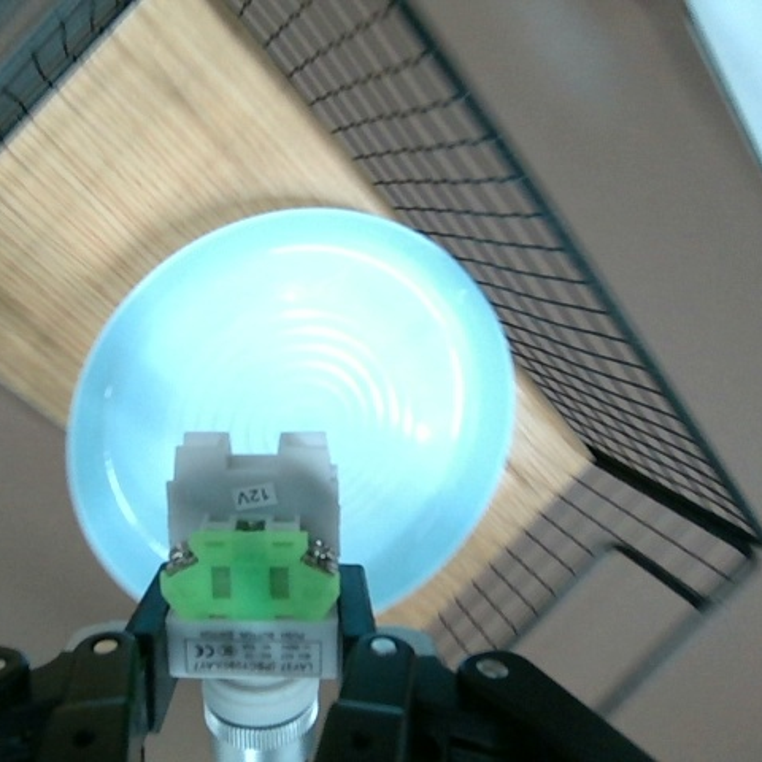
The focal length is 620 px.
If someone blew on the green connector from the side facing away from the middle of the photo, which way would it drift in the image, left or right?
Right
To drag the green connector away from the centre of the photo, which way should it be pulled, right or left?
Left
